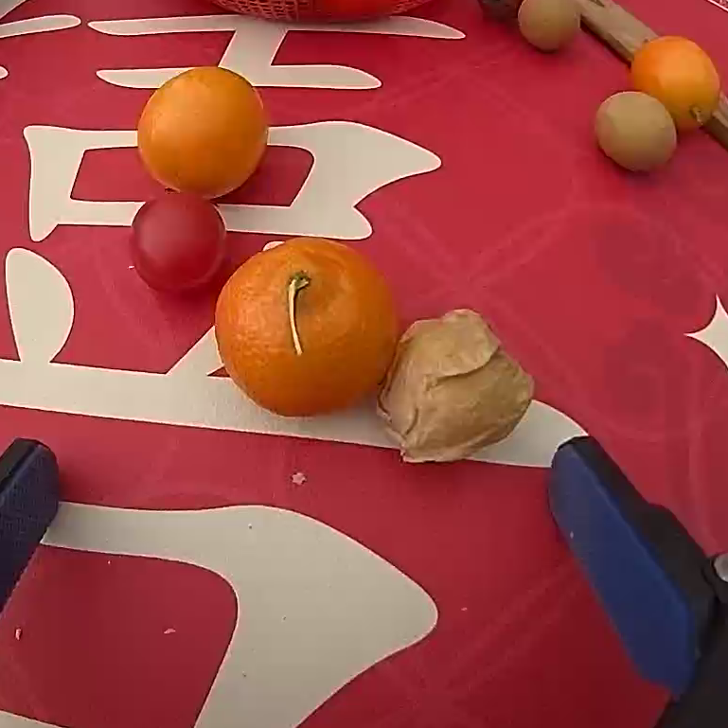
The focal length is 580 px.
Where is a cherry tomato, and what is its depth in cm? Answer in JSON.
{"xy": [176, 229], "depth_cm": 12.6}
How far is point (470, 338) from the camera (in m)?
0.10
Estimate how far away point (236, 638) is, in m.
0.09
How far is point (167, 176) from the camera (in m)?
0.14
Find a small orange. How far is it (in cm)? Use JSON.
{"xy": [308, 328], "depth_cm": 9.9}
